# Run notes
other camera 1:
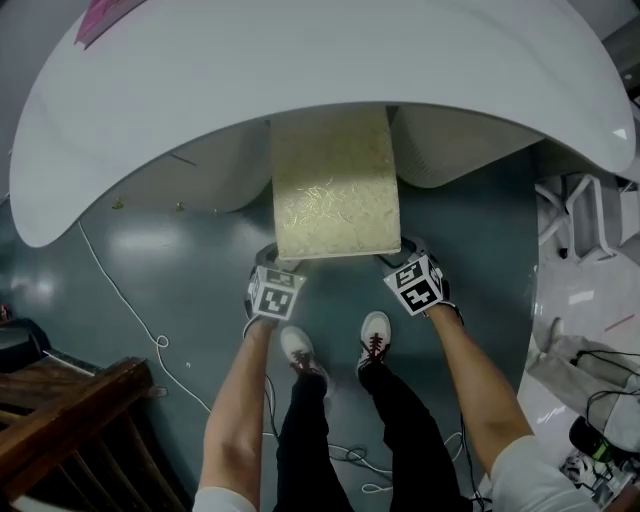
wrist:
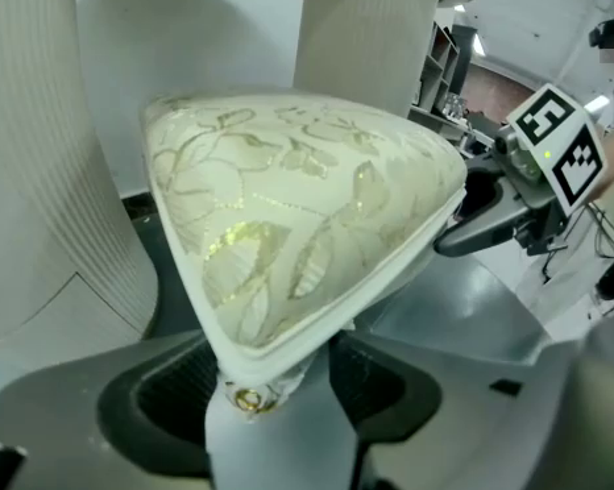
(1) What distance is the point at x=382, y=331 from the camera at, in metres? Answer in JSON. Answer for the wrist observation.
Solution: {"answer_m": 0.492}
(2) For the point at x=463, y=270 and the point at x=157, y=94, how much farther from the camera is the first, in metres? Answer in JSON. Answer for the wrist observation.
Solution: {"answer_m": 0.324}
